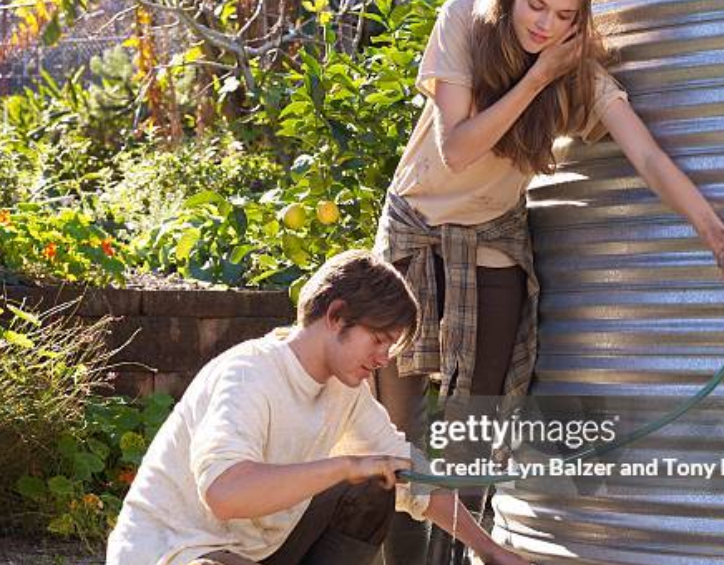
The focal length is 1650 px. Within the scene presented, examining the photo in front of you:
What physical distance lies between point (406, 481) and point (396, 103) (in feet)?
8.57

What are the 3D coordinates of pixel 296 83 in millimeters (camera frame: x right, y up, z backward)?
(-323, 975, -8100)

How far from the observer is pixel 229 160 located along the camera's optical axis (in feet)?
28.2

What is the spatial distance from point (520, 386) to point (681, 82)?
79cm

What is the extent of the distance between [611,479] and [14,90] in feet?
44.3

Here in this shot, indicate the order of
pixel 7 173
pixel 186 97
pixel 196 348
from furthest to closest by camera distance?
pixel 186 97 → pixel 7 173 → pixel 196 348

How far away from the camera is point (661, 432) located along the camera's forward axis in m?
3.46

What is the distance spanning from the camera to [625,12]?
3.54 m

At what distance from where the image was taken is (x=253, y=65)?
8878 mm

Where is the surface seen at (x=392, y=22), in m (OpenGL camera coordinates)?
(0.10, 0.87, -5.55)

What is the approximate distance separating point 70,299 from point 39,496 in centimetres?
88

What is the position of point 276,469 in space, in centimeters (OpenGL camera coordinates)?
(-16, -34, -303)

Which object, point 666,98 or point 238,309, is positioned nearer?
point 666,98

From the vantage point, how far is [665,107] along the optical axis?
11.4 feet

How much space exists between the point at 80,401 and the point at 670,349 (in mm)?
2728

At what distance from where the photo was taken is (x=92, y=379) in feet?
20.2

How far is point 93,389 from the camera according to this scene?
20.1 ft

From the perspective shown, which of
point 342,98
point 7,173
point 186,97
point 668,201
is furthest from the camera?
point 186,97

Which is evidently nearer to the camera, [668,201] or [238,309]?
[668,201]

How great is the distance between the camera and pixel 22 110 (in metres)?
11.9

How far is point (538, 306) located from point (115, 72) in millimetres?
11181

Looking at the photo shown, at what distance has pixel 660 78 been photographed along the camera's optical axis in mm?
3481

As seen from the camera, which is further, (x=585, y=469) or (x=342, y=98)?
(x=342, y=98)
